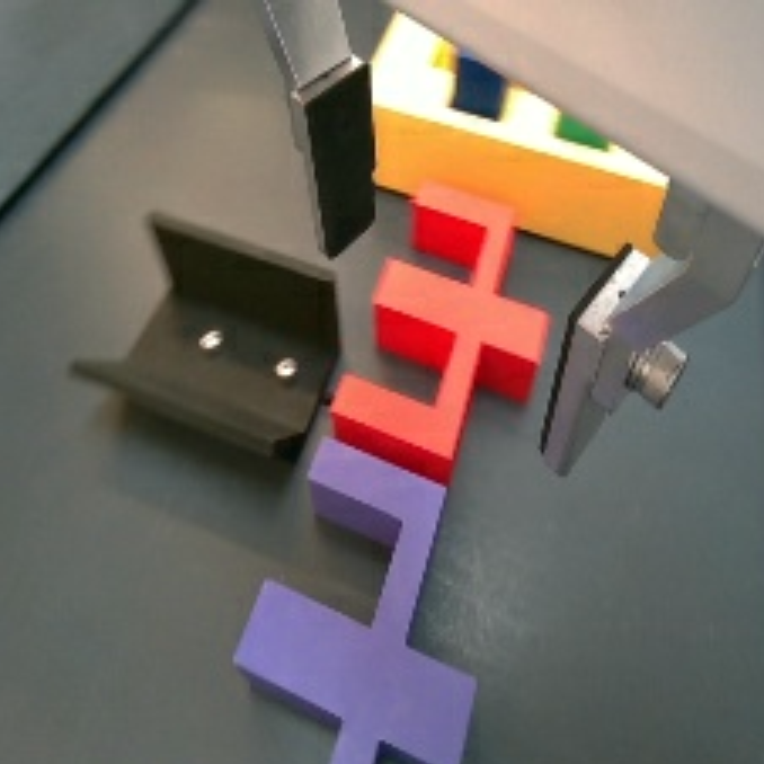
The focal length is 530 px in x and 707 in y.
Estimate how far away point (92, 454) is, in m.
0.299
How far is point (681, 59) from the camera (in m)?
0.061
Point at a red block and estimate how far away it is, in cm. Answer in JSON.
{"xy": [468, 332], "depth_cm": 30.6}
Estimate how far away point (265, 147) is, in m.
0.420
